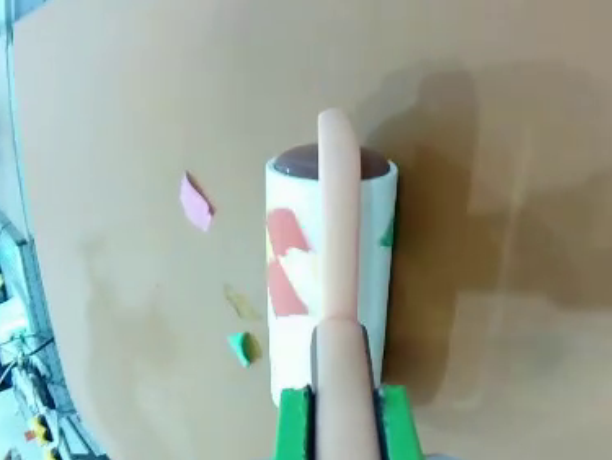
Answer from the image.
Please tell me the depth of the surface at [389, 90] as seen from the camera. Give it in inches. -> about 9 inches
Distance from camera to the surface at [397, 160]: does it exceed 20 inches? -> no
Compare the depth of the surface at [72, 49] and the surface at [534, 126]. Which is farther? -> the surface at [72, 49]
